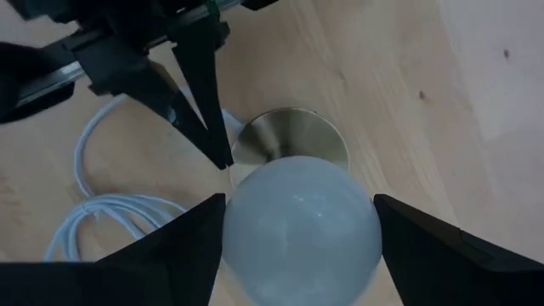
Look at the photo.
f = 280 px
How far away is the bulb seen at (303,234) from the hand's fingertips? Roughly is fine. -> Around 0.02 metres, I'd say.
